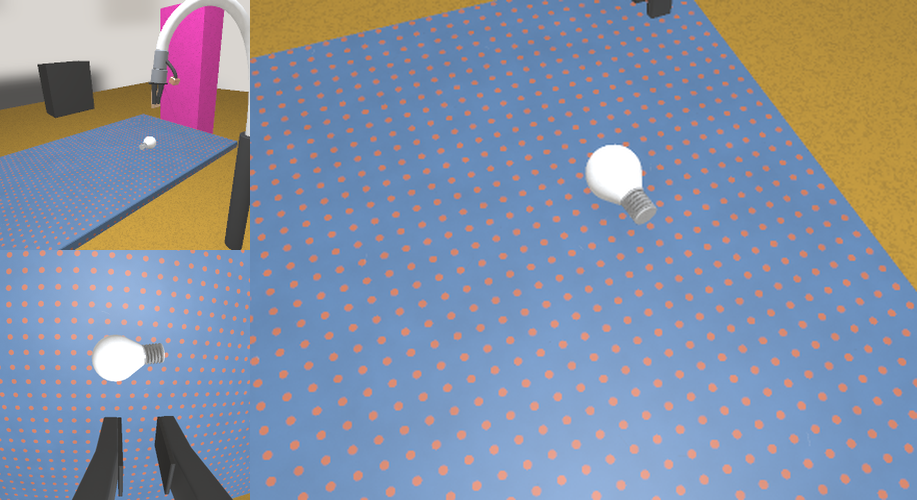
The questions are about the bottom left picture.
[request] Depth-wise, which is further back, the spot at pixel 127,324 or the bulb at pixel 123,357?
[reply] The spot at pixel 127,324
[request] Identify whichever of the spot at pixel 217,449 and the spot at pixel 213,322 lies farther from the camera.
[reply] The spot at pixel 217,449
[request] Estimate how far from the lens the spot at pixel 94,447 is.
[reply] Around 360mm
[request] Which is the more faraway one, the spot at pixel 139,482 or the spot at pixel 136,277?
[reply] The spot at pixel 139,482
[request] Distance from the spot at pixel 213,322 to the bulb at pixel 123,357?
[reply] Around 155mm
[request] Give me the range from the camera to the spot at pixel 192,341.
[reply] Around 316mm
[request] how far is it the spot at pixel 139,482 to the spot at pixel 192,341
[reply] Around 285mm
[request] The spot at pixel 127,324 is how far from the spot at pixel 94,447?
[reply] Around 204mm
